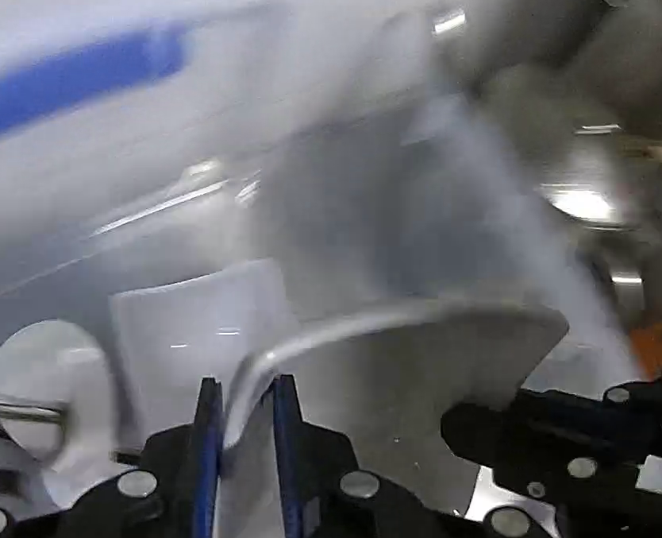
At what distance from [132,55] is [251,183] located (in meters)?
0.144

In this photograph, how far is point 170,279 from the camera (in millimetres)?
279

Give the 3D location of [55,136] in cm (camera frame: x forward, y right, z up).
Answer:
(20.2, -13.0, 6.6)

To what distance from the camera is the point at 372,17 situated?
268mm

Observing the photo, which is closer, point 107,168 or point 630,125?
point 107,168

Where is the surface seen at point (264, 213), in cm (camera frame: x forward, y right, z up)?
(31.8, -4.3, 3.7)

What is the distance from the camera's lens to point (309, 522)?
0.076m

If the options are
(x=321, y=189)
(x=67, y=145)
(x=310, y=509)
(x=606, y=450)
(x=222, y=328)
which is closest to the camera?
(x=310, y=509)

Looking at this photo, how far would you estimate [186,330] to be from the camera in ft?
0.873

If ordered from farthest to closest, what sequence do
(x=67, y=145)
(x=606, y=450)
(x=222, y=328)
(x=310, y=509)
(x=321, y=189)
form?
(x=321, y=189), (x=222, y=328), (x=67, y=145), (x=606, y=450), (x=310, y=509)

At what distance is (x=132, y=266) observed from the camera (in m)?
0.275

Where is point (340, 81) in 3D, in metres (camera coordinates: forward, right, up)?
(0.311, 0.010, 0.125)

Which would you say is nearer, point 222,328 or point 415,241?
point 222,328

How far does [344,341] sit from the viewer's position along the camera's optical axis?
13.8cm

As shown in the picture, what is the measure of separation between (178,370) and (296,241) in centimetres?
11.3

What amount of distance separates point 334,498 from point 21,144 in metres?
0.207

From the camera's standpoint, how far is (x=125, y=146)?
0.792 feet

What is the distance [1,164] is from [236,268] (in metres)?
0.151

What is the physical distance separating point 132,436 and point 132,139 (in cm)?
16.2

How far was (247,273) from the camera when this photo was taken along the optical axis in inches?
11.47

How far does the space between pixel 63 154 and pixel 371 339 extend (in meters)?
0.181

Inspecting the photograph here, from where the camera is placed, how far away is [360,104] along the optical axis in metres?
0.351

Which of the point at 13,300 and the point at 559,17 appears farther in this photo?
the point at 559,17
